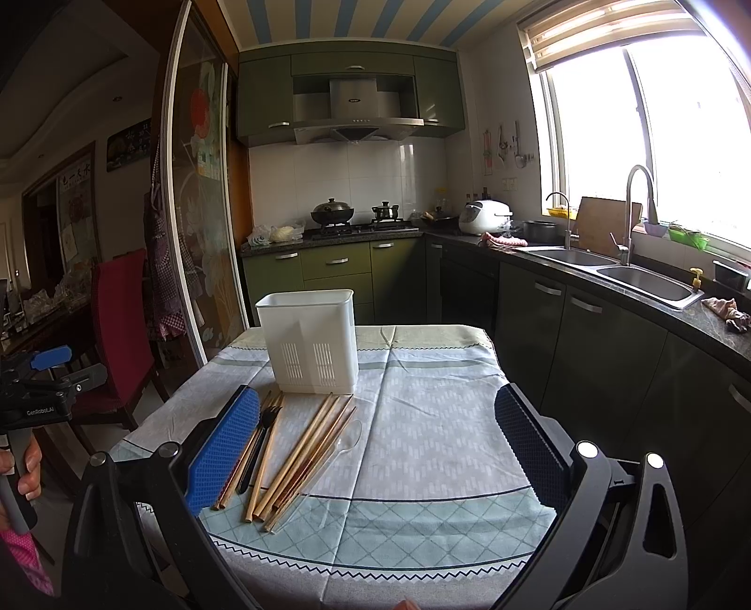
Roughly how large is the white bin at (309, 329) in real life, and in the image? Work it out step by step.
Real span: about 16.4 cm
Edges: (304, 291), (310, 392)
Apparent span = sqrt((310 - 304)^2 + (392 - 291)^2) = 101 px
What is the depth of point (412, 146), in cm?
226.0
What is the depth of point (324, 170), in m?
2.19
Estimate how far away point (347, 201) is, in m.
2.31
